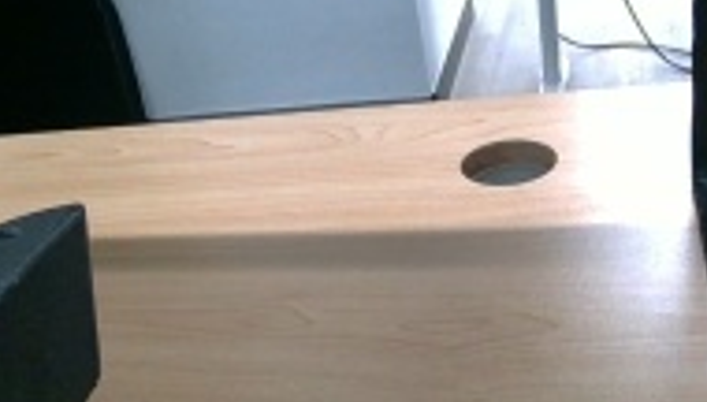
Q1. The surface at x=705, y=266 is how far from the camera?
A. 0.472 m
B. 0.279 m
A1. B

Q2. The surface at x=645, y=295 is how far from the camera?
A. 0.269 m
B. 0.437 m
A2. A

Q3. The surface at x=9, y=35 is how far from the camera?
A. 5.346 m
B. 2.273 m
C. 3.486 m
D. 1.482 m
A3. D

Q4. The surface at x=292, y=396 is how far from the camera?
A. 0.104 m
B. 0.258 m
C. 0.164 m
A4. B

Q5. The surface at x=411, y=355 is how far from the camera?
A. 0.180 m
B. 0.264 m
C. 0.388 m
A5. B

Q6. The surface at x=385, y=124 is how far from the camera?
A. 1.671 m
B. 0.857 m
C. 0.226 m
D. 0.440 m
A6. D

